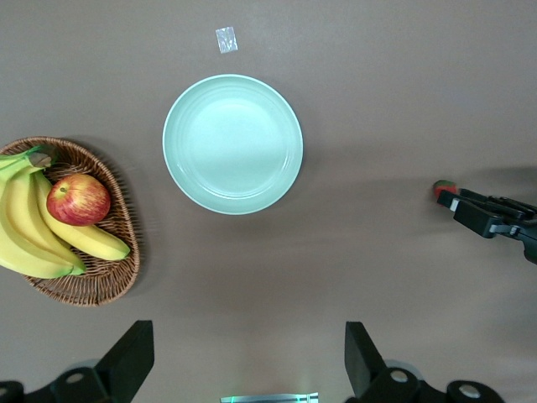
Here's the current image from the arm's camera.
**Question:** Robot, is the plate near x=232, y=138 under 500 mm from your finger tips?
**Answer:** yes

